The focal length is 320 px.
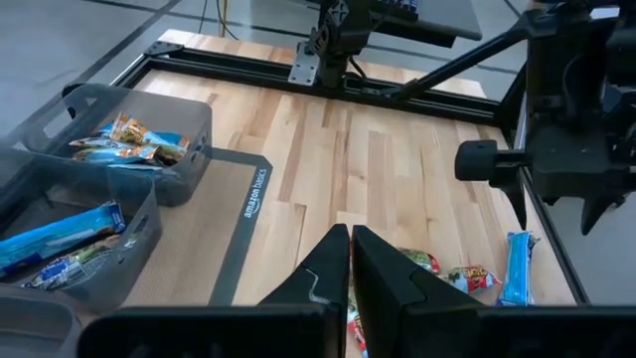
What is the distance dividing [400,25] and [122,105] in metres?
0.699

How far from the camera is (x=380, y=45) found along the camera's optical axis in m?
2.570

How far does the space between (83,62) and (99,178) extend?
2289mm

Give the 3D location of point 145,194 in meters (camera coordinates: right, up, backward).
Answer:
(-0.214, -0.015, -0.391)

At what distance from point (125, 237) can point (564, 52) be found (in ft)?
1.401

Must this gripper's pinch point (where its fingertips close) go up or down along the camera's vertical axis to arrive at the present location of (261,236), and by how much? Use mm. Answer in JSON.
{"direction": "down", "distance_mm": 51}

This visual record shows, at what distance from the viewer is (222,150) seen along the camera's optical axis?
0.513m

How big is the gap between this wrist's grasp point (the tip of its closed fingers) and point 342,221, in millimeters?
343

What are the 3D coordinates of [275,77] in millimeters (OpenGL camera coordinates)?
(-92, 214, -657)

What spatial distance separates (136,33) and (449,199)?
2775mm

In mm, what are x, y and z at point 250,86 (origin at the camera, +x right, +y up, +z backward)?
(-140, 193, -644)

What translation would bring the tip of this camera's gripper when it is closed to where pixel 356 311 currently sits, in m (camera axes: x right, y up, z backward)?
(0.030, -0.127, -0.252)

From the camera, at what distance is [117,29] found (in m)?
2.439

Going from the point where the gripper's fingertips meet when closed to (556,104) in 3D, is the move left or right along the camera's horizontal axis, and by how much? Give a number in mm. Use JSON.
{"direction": "right", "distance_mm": 194}

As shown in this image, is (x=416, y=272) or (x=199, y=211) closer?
(x=416, y=272)

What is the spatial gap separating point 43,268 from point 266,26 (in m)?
2.821

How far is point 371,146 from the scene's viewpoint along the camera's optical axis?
56.5cm

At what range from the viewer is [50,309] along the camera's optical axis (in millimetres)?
270

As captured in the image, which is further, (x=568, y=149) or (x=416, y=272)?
(x=568, y=149)

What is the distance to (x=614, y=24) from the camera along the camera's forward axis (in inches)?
9.36

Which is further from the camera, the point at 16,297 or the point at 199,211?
the point at 199,211

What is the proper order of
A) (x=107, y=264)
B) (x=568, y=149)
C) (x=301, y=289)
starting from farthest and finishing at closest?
(x=107, y=264)
(x=568, y=149)
(x=301, y=289)

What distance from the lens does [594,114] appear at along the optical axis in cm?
26.4

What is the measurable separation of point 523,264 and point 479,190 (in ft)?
0.486

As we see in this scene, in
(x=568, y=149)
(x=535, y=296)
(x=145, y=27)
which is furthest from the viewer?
(x=145, y=27)

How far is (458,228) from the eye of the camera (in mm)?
466

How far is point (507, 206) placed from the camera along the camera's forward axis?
1.668 feet
